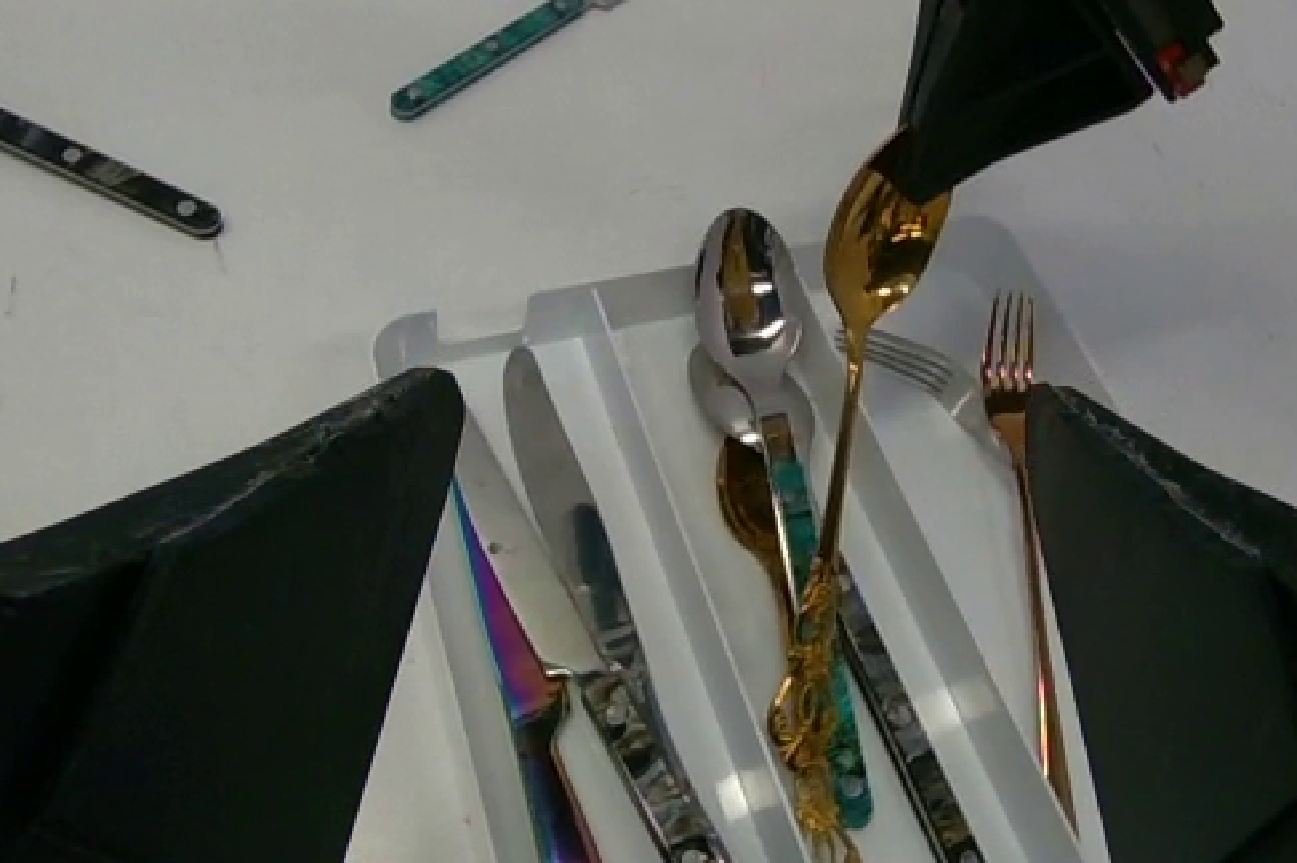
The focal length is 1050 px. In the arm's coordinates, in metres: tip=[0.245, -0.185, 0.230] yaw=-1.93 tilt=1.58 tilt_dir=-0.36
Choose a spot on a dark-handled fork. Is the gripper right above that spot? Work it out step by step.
Dark-handled fork: at (73, 158)
Spot straight below the gripper: (546, 785)
Gap right in the picture ≈ -0.203 m
Gap up in the picture ≈ 0.194 m
Picture right, in the arm's axes = (cos(yaw), sin(yaw)) = (cos(-1.93), sin(-1.93)) = (-0.352, -0.936)
Picture up, in the arm's axes = (-sin(yaw), cos(yaw)) = (0.936, -0.352)
Move = gap right * picture right + gap up * picture up = -0.203 * (-0.352, -0.936) + 0.194 * (0.936, -0.352) = (0.253, 0.122) m
Goal = tip + move = (0.245, -0.185) + (0.253, 0.122) = (0.498, -0.063) m
Length of the move = sqrt(0.253^2 + 0.122^2) = 0.281 m
Lined up (within 0.02 m)? 0.281 >= 0.02, so no
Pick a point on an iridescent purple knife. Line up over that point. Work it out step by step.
Iridescent purple knife: at (518, 717)
Spot straight below the gripper: (546, 785)
Gap right in the picture ≈ -0.012 m
Gap up in the picture ≈ 0.018 m
Picture right, in the arm's axes = (cos(yaw), sin(yaw)) = (cos(-1.93), sin(-1.93)) = (-0.352, -0.936)
Picture up, in the arm's axes = (-sin(yaw), cos(yaw)) = (0.936, -0.352)
Move = gap right * picture right + gap up * picture up = -0.012 * (-0.352, -0.936) + 0.018 * (0.936, -0.352) = (0.021, 0.005) m
Goal = tip + move = (0.245, -0.185) + (0.021, 0.005) = (0.266, -0.180) m
Length of the move = sqrt(0.021^2 + 0.005^2) = 0.022 m
Lined up before moving (within 0.02 m)? 0.022 >= 0.02, so no
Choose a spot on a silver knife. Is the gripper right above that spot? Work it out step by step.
Silver knife: at (565, 571)
Spot straight below the gripper: (546, 785)
Gap right in the picture ≈ -0.003 m
Gap up in the picture ≈ 0.066 m
Picture right, in the arm's axes = (cos(yaw), sin(yaw)) = (cos(-1.93), sin(-1.93)) = (-0.352, -0.936)
Picture up, in the arm's axes = (-sin(yaw), cos(yaw)) = (0.936, -0.352)
Move = gap right * picture right + gap up * picture up = -0.003 * (-0.352, -0.936) + 0.066 * (0.936, -0.352) = (0.063, -0.020) m
Goal = tip + move = (0.245, -0.185) + (0.063, -0.020) = (0.308, -0.205) m
Length of the move = sqrt(0.063^2 + (-0.020)^2) = 0.066 m
Lined up (within 0.02 m)? 0.066 >= 0.02, so no
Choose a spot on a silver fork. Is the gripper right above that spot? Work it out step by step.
Silver fork: at (914, 360)
Spot straight below the gripper: (546, 785)
Gap right in the picture ≈ 0.124 m
Gap up in the picture ≈ 0.173 m
Picture right, in the arm's axes = (cos(yaw), sin(yaw)) = (cos(-1.93), sin(-1.93)) = (-0.352, -0.936)
Picture up, in the arm's axes = (-sin(yaw), cos(yaw)) = (0.936, -0.352)
Move = gap right * picture right + gap up * picture up = 0.124 * (-0.352, -0.936) + 0.173 * (0.936, -0.352) = (0.118, -0.177) m
Goal = tip + move = (0.245, -0.185) + (0.118, -0.177) = (0.363, -0.362) m
Length of the move = sqrt(0.118^2 + (-0.177)^2) = 0.213 m
Lined up (within 0.02 m)? 0.213 >= 0.02, so no
